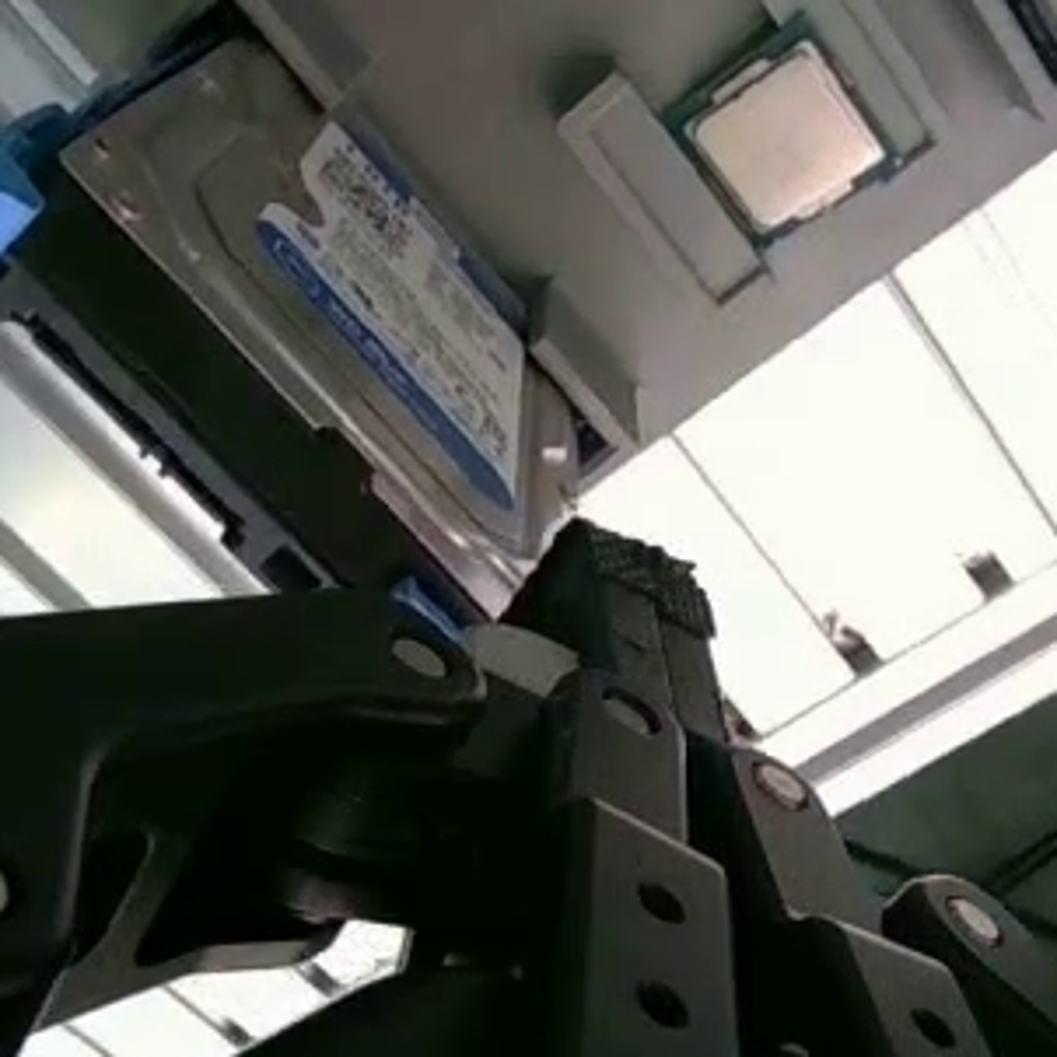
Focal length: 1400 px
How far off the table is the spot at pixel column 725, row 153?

approximately 1.7 centimetres

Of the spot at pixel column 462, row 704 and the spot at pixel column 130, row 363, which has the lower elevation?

the spot at pixel column 130, row 363

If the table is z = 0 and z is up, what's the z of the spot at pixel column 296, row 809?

approximately 24.4 centimetres

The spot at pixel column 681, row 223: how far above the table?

approximately 1.7 centimetres

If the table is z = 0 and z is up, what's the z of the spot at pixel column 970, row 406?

approximately 0.0 centimetres

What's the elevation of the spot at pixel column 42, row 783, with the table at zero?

approximately 26.3 centimetres

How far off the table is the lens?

approximately 32.8 centimetres

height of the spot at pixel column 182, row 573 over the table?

approximately 0.0 centimetres

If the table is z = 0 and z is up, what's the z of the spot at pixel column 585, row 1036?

approximately 27.3 centimetres

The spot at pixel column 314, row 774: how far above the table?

approximately 24.3 centimetres

